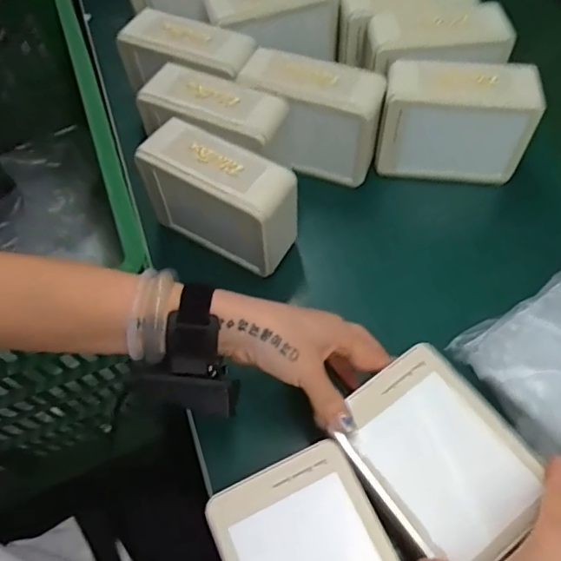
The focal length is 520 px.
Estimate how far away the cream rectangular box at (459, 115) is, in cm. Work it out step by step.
Opposite edges: (381, 121), (540, 121)
Real size ≈ 15.9 cm
Size in pixels = 540 − 381 = 159 px
Distance = focal length × real size ÷ size in pixels = 520 × 15.9 ÷ 159 = 52.0 cm
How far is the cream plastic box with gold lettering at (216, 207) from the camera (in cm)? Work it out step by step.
Opposite edges: (134, 155), (296, 236)
Real size ≈ 16.9 cm
Size in pixels = √((296 − 134)² + (236 − 155)²) = 181 px
Distance = focal length × real size ÷ size in pixels = 520 × 16.9 ÷ 181 = 48.6 cm
